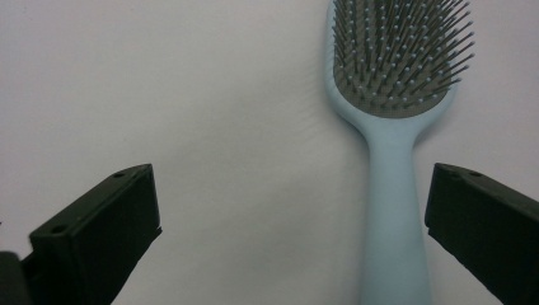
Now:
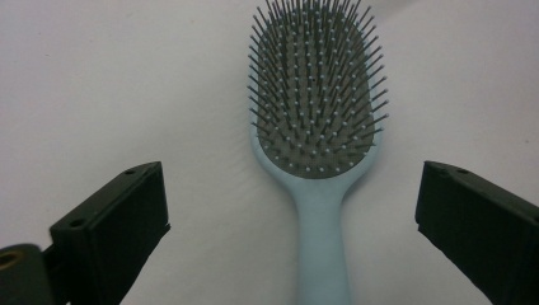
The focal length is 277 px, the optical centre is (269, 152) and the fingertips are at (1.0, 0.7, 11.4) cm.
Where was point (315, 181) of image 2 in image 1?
[390, 120]
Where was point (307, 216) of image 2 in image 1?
[379, 153]
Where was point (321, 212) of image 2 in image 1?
[393, 152]
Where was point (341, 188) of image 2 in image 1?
[415, 129]
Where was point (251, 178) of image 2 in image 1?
[319, 123]
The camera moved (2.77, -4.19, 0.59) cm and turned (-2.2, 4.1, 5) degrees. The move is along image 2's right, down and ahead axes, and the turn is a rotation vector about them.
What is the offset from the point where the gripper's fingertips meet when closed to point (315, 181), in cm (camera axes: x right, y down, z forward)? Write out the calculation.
In image 1: (390, 120)
Lens distortion: small
Without the rotation = (390, 120) rotated by (2.2, -4.1, -5) degrees = (364, 101)
Disparity in y = 101 - 181 = -80 px
Pixels from centre = 101 - 152 = -51 px
Depth = (focal length · move down - pixels from centre · move ahead) / disparity = (277 · (-4.19) - (-51) · 0.59) / (-80) = (-1160.63 - (-30.09)) / (-80) = -1130.54 / (-80) = 14.1 cm
Right of the camera = (x - centre x) · depth / focal length = (315 - 269) · 14.1 / 277 = 2.3 cm
Down from the camera = (y - centre y) · depth / focal length = (181 - 152) · 14.1 / 277 = 1.5 cm
From the fingertips = (right, down, depth) - fingertips = (2.3, 1.5, 14.1) - (1.0, 0.7, 11.4) = (1.3, 0.8, 2.7) cm
Is that point where the fingertips would close? no
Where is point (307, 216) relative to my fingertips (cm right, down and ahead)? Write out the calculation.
In image 1: (379, 153)
Lens distortion: small
Without the rotation = (379, 153) rotated by (2.2, -4.1, -5) degrees = (356, 134)
Disparity in y = 134 - 216 = -82 px
Pixels from centre = 134 - 152 = -18 px
Depth = (focal length · move down - pixels from centre · move ahead) / disparity = (277 · (-4.19) - (-18) · 0.59) / (-82) = (-1160.63 - (-10.62)) / (-82) = -1150.01 / (-82) = 14.0 cm
Right of the camera = (x - centre x) · depth / focal length = (307 - 269) · 14.0 / 277 = 1.9 cm
Down from the camera = (y - centre y) · depth / focal length = (216 - 152) · 14.0 / 277 = 3.2 cm
From the fingertips = (right, down, depth) - fingertips = (1.9, 3.2, 14.0) - (1.0, 0.7, 11.4) = (0.9, 2.5, 2.6) cm
Is that point where the fingertips would close? no
